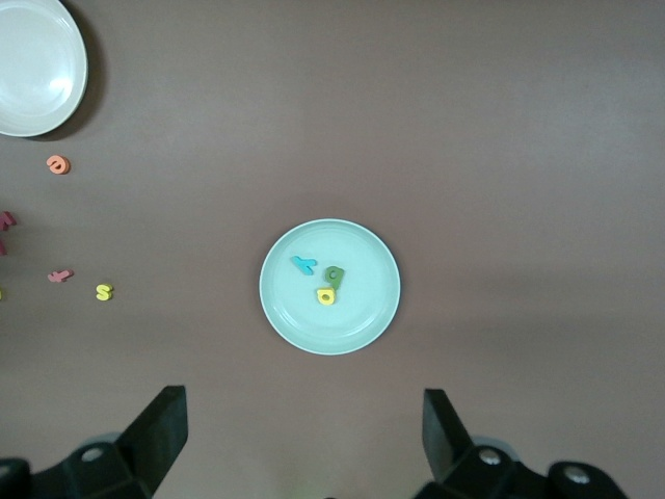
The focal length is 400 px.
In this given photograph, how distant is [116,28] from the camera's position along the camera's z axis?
53.6 cm

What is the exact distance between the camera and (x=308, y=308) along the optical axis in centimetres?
59.3

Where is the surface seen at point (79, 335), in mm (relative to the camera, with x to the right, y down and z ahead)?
(-397, 131, 619)

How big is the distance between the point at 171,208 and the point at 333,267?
24.7cm

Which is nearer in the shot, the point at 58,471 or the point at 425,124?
the point at 58,471

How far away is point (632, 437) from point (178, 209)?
767 mm

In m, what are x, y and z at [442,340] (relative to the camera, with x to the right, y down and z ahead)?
(0.160, 0.133, 0.599)

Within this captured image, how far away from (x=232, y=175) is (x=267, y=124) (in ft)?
0.283

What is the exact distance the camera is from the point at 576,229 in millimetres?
561

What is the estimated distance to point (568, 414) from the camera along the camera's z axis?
0.611 m

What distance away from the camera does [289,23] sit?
1.728 feet

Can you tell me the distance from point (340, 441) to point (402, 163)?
438mm

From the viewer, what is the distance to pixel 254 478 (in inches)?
25.72

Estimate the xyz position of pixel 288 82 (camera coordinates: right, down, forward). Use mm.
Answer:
(-63, -227, 540)

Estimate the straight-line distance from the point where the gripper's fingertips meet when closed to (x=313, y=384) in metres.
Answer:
0.479

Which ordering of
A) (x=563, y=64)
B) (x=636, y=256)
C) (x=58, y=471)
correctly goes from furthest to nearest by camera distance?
(x=636, y=256) > (x=563, y=64) > (x=58, y=471)

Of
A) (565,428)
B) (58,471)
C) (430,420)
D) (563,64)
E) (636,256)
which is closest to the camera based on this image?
(58,471)

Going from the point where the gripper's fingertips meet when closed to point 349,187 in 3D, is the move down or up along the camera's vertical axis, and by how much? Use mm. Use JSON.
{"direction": "up", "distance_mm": 149}

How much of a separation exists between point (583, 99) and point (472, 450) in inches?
22.56

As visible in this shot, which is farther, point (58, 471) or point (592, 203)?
point (592, 203)

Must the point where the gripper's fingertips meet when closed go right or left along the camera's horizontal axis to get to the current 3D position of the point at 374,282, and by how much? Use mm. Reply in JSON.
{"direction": "right", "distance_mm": 68}

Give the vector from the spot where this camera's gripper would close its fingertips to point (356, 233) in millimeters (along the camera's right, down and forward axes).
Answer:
(41, -85, 397)

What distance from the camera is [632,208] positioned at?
21.80 inches

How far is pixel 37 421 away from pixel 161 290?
316mm

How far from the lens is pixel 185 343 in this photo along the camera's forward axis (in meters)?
0.615

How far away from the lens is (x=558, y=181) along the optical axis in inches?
21.68

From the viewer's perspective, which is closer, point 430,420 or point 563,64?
point 430,420
